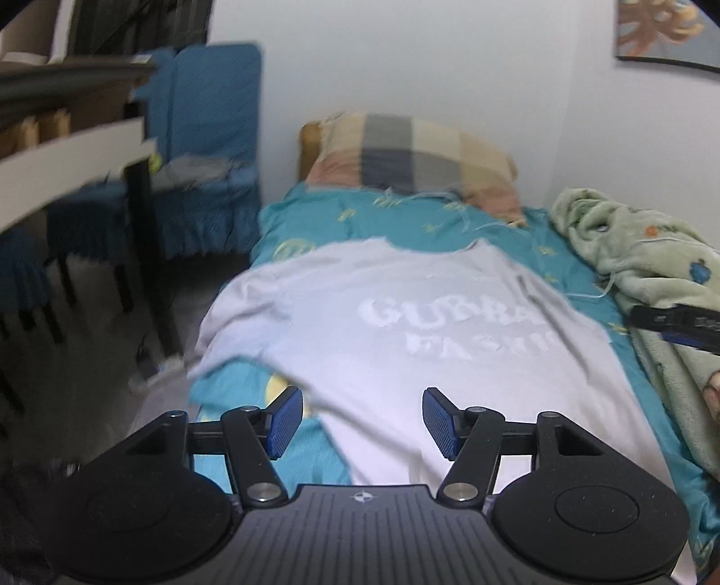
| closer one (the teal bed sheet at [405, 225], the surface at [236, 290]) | the surface at [236, 290] |
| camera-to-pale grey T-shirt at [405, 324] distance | 15.8 inches |
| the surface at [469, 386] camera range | 12.5 inches |
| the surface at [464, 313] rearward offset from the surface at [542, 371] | 3.5 inches |
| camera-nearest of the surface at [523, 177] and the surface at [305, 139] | the surface at [305, 139] |
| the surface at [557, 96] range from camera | 42.8 inches |
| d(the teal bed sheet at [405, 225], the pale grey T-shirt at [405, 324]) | 16.2 inches |
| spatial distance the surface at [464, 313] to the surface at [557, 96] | 55.4 inches |
